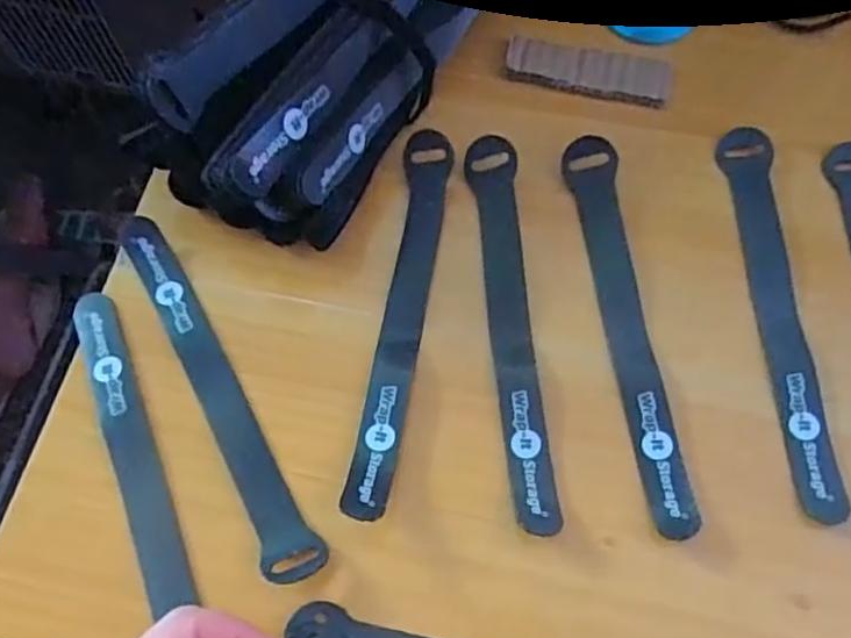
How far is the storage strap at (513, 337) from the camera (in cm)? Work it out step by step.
Endpoints: (486, 134), (537, 534)
Physical span ~ 19.1 cm
Apparent span = sqrt((537 - 486)**2 + (534 - 134)**2) = 403 px
Focal length ~ 750 px
Distance from the camera = focal length * physical span / apparent span = 750 * 19.1 / 403 = 35.5 cm
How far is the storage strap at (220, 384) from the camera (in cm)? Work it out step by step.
Endpoints: (121, 224), (304, 578)
Physical span ~ 18.3 cm
Apparent span = sqrt((304 - 121)**2 + (578 - 224)**2) = 399 px
Distance from the camera = focal length * physical span / apparent span = 750 * 18.3 / 399 = 34.4 cm
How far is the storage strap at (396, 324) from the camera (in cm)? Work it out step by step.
Endpoints: (434, 131), (360, 522)
Physical span ~ 18.9 cm
Apparent span = sqrt((434 - 360)**2 + (522 - 131)**2) = 398 px
Distance from the camera = focal length * physical span / apparent span = 750 * 18.9 / 398 = 35.6 cm
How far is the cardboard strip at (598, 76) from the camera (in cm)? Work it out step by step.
Endpoints: (503, 57), (670, 85)
Physical span ~ 9.3 cm
Apparent span = sqrt((670 - 503)**2 + (85 - 57)**2) = 169 px
Distance from the camera = focal length * physical span / apparent span = 750 * 9.3 / 169 = 41.3 cm
